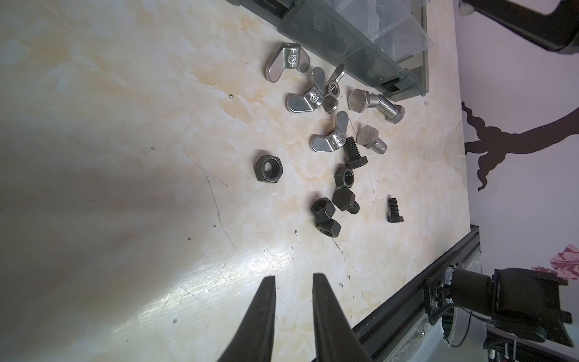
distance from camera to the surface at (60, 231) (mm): 99
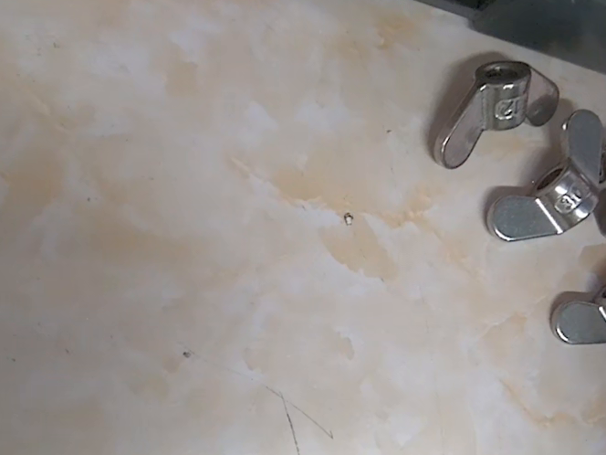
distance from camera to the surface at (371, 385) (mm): 193
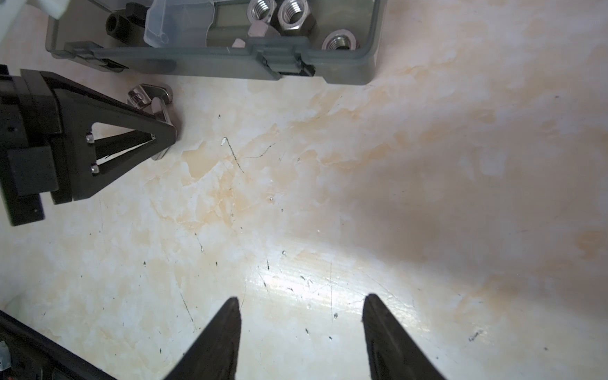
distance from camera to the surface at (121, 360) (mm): 250
